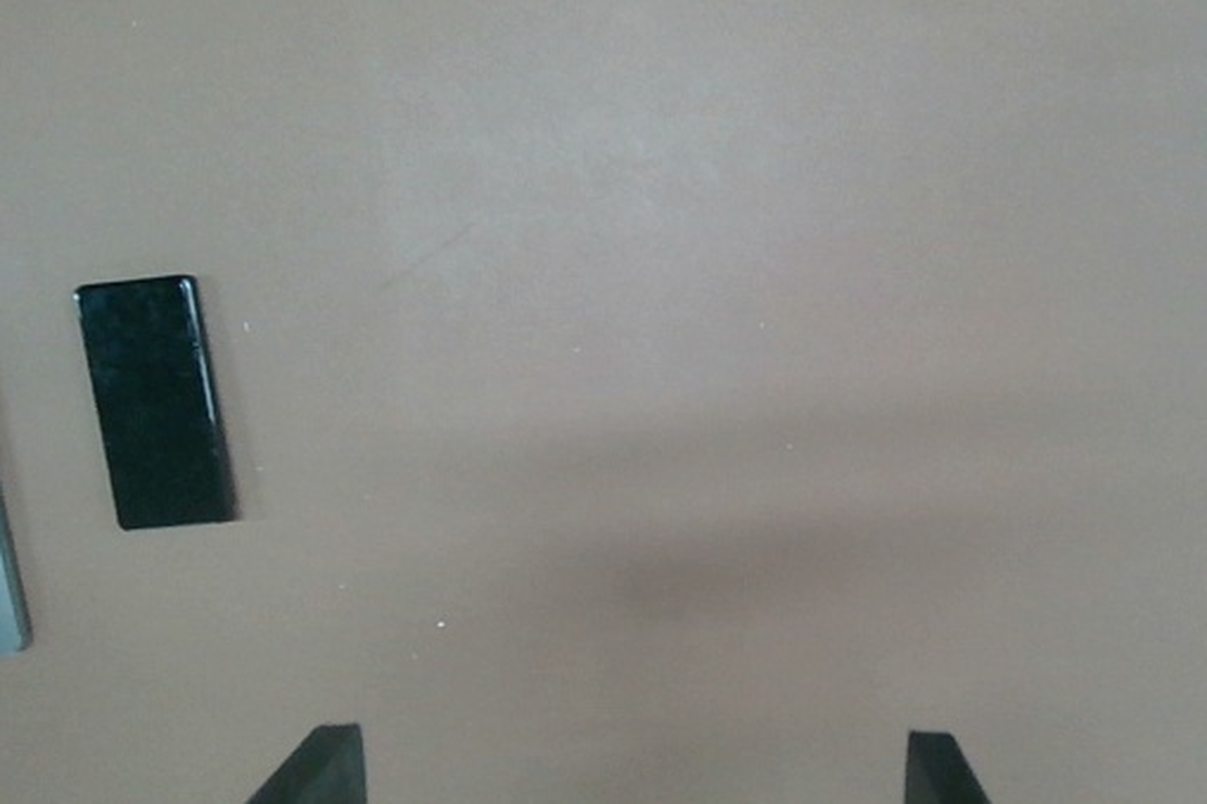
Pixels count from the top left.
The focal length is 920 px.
In the real world, how wide is the phone? [inches]

3.0 in

How far away does the phone sit from the point where this was shot? [inches]

22.6 in

How long do you think the phone is? [inches]

6.2 in

